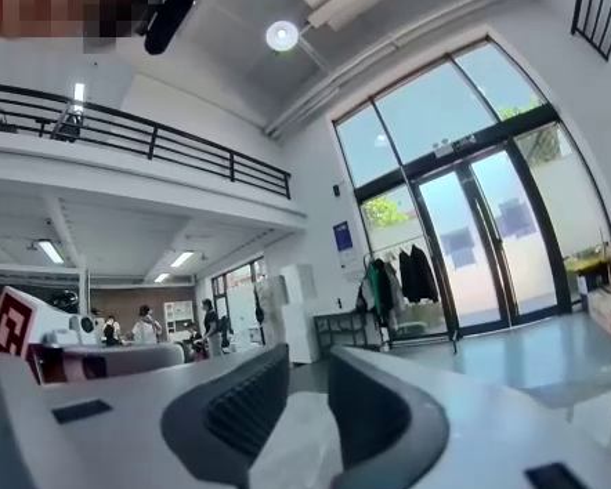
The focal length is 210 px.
Distance of the point at <456, 369> from the lens? Give it in m. No need to be exact. Return JSON. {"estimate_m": 1.6}
camera to the point at <318, 137> distance pls
Give it in m. No need to be exact. Return JSON. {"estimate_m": 3.7}
the point at <264, 66> vs the point at <496, 207>, which is further away
Return JSON. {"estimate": "point at <264, 66>"}
How far does the point at <318, 137> sit from the point at <314, 303>? Give it in m. No need to be exact. Return JSON. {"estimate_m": 3.1}
What's the distance from my viewpoint to the point at <295, 286>? Give it in m. No need to be exact. Return JSON. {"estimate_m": 3.6}
Judge whether the point at <314, 303> lies more than 2 m away from the camera. Return JSON. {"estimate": true}
Give me the range from the camera to the point at <328, 111>. Give it in m. No need to be exact. Return JSON. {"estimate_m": 3.6}
The point at <264, 66> and the point at <456, 369>: distance? Give it in m. No need to be exact. Return JSON. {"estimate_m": 5.7}
